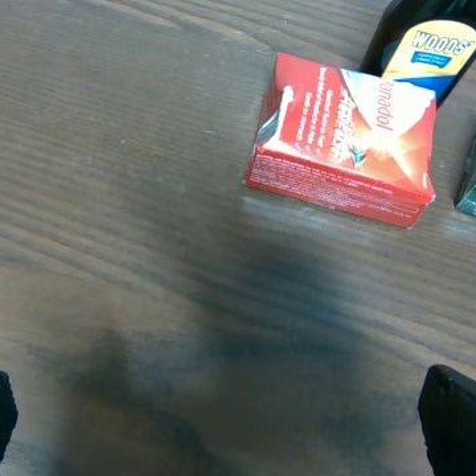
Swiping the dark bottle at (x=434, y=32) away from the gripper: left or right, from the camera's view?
right

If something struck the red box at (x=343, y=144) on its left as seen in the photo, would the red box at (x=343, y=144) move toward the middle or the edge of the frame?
the edge

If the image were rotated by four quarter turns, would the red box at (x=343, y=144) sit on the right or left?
right

